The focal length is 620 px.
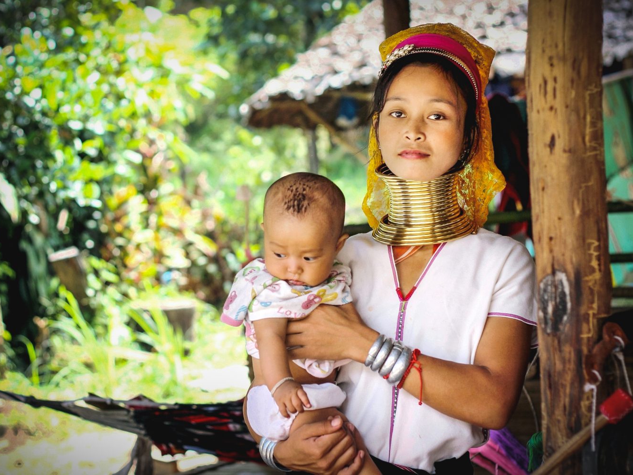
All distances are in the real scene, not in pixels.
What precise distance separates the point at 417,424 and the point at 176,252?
546 centimetres

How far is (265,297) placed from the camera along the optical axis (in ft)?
5.21

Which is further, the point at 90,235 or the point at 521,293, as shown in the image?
the point at 90,235

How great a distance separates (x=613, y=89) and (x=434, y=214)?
4.30 metres

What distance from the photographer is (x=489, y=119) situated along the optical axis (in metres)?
1.75

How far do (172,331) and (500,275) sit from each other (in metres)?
4.79

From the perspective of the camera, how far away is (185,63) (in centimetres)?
464

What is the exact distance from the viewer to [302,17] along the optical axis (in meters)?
8.44

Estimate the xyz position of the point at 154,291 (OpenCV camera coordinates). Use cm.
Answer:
(-167, 56, 634)

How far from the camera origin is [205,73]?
5.07 m

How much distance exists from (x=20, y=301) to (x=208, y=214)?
9.93 feet

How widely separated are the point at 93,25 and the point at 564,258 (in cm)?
414

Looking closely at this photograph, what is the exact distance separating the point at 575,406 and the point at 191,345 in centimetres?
504

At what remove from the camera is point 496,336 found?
151 cm

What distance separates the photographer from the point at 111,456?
447cm

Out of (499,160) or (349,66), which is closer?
(499,160)

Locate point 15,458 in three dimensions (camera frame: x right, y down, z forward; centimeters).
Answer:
(-213, 156, 434)

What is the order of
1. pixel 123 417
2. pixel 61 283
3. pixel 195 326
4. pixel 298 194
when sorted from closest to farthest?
pixel 298 194
pixel 123 417
pixel 61 283
pixel 195 326

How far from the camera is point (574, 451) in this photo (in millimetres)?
1329

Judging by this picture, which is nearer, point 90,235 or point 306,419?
point 306,419

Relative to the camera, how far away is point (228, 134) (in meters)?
12.7

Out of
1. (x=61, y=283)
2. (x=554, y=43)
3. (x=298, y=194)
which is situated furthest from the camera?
(x=61, y=283)

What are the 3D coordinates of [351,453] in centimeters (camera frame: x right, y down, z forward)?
(8, 52, 147)
